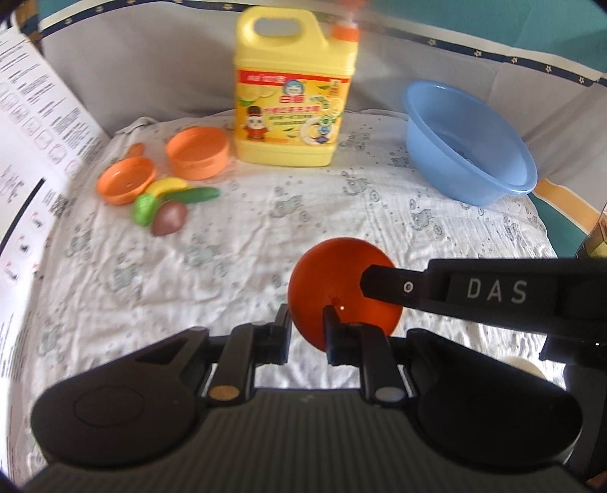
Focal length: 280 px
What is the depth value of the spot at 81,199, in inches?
It's 12.8 in away.
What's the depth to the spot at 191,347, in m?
0.079 m or so.
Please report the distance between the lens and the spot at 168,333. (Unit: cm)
It's about 24.2 cm away.
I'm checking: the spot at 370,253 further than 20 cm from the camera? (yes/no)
no
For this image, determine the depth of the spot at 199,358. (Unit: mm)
That's 79 mm.
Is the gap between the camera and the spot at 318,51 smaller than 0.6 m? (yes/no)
yes
